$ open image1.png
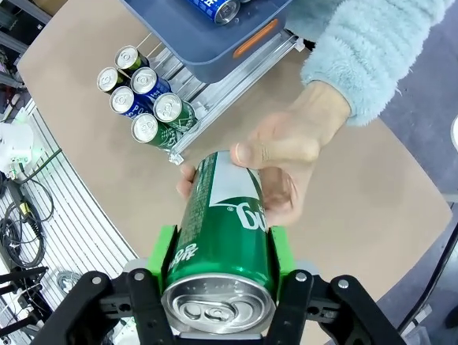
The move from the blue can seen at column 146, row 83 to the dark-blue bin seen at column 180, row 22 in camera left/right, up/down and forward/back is 6.5 cm to the right, 8.9 cm up and 5.8 cm back.
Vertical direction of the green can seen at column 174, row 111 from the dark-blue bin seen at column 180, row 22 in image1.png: down
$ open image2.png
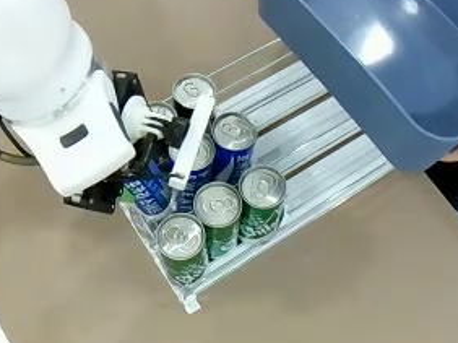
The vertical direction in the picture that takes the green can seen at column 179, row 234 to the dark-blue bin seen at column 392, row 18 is up.
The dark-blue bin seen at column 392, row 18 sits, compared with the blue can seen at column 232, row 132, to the right in the photo.
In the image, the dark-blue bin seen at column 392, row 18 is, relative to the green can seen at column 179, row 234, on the right.
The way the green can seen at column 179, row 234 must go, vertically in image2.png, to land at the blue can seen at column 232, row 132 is up.
